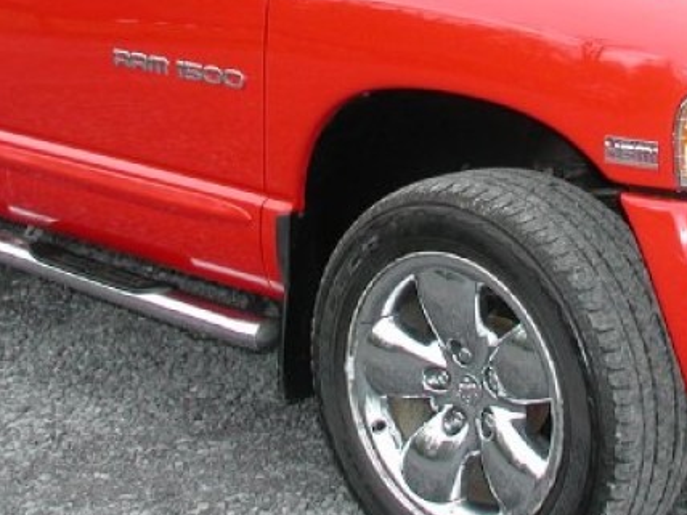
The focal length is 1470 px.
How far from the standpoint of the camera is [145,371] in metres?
4.10

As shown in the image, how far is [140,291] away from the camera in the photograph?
3486mm

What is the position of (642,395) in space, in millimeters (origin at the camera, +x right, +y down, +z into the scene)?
(508, 234, 2493)

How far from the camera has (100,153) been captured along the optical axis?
3503mm

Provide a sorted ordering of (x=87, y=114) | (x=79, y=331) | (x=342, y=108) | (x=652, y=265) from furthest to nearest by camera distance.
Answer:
(x=79, y=331)
(x=87, y=114)
(x=342, y=108)
(x=652, y=265)

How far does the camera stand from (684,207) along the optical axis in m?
2.39

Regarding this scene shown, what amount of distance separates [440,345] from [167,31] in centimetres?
94

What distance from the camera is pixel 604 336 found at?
2.47 meters

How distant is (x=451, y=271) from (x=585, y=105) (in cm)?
45

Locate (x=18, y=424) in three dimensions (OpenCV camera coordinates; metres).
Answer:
(-0.81, 0.41, 3.76)

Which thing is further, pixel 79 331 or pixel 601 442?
pixel 79 331

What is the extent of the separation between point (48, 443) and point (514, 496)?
135 centimetres

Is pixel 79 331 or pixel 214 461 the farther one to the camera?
pixel 79 331

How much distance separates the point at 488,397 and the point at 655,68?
75 cm

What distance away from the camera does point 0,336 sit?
4406mm

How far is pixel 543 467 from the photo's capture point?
272 cm

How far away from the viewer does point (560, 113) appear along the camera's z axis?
99.2 inches

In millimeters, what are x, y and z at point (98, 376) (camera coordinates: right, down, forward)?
(-663, 319, 4069)

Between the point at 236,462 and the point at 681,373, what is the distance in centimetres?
132

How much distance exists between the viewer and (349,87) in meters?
2.85

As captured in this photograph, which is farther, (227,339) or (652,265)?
(227,339)

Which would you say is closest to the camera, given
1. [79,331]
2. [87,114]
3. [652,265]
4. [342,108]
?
[652,265]

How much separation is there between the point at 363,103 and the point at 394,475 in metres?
0.75
